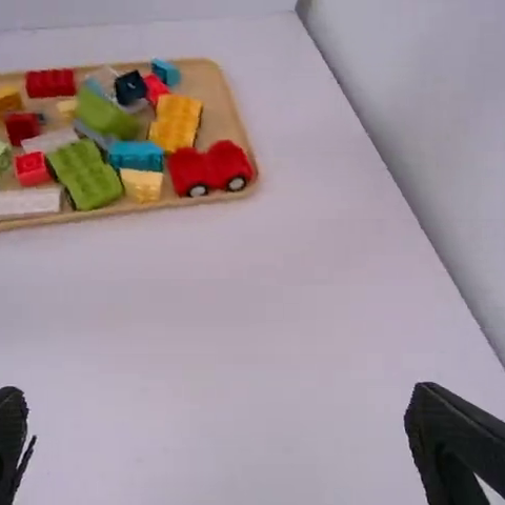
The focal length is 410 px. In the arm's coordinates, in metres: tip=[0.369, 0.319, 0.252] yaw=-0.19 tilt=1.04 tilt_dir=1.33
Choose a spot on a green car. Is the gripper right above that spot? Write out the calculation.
Green car: pixel (93, 183)
Where the gripper would land: (190, 492)
Gap right in the picture ≈ -0.121 m
Gap up in the picture ≈ 0.302 m
Picture right, in the arm's axes = (cos(yaw), sin(yaw)) = (cos(-0.19), sin(-0.19)) = (0.982, -0.189)
Picture up, in the arm's axes = (-sin(yaw), cos(yaw)) = (0.189, 0.982)
Move = gap right × picture right + gap up × picture up = -0.121 × (0.982, -0.189) + 0.302 × (0.189, 0.982) = (-0.062, 0.319) m
New position = tip + move = (0.369, 0.319) + (-0.062, 0.319) = (0.307, 0.638) m
Length of the move = √((-0.062)² + 0.319²) = 0.325 m
Lined up (within 0.02 m)? 0.325 ≥ 0.02, so no
